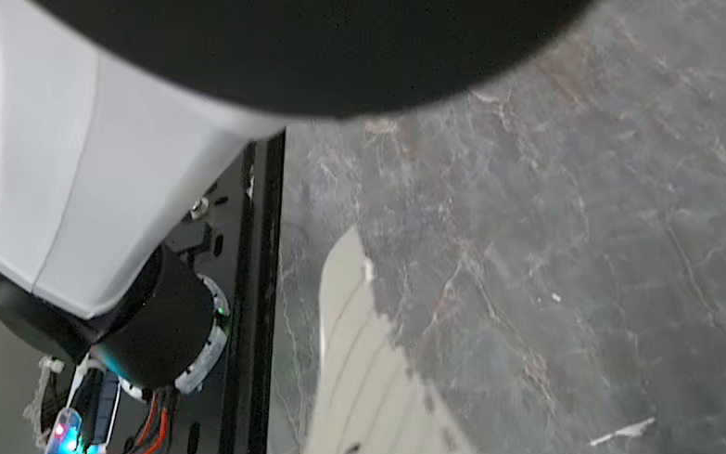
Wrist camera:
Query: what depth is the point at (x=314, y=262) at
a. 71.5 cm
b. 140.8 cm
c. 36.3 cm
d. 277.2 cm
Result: c
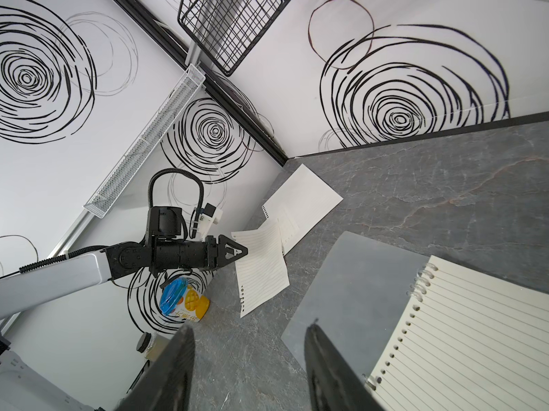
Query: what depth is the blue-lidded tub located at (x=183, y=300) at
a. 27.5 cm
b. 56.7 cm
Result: b
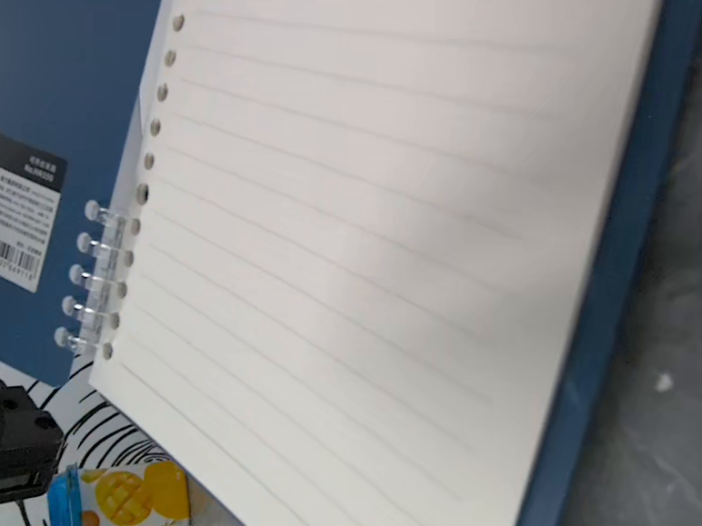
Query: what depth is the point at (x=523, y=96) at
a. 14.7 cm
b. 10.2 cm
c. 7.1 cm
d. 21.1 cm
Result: b
